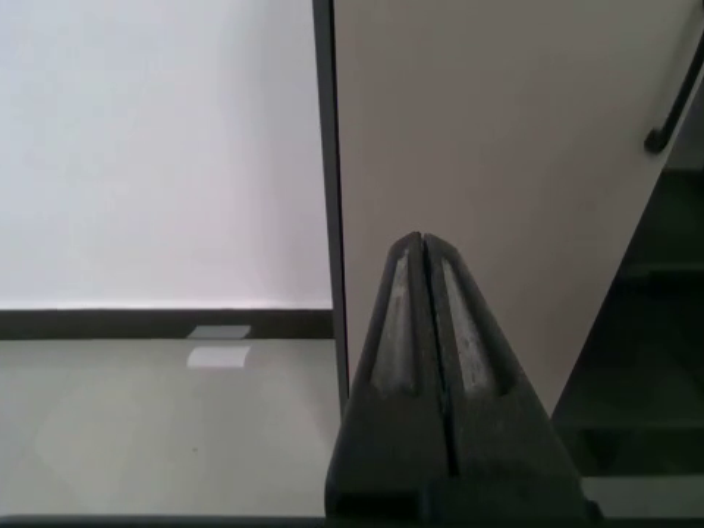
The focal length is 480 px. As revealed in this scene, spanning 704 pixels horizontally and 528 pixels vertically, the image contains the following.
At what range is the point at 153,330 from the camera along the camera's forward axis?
0.618 m

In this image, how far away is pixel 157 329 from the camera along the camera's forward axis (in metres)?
0.616

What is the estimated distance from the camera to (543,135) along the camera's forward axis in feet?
0.778

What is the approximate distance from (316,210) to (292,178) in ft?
0.144

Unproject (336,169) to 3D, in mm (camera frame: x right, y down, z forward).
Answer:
(-7, -48, 247)

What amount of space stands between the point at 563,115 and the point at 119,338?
0.585 metres

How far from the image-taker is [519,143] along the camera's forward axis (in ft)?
0.785

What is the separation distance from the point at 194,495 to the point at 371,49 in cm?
45.5

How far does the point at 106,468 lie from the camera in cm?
50.6

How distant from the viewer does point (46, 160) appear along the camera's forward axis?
480 millimetres

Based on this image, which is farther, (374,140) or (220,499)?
(220,499)

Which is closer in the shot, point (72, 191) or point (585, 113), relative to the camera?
point (585, 113)

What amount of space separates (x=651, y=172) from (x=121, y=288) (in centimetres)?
55.2

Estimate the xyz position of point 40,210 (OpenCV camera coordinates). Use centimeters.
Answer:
(-32.1, -5.5, 51.6)

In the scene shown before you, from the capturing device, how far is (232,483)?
0.492m

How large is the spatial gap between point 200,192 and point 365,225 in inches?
11.14

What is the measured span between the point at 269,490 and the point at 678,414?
401 mm

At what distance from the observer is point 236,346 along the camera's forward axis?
0.621m

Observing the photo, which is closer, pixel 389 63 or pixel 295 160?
pixel 389 63

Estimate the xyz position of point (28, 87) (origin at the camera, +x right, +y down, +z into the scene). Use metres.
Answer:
(-0.280, -0.153, 0.436)

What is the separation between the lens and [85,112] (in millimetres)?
448
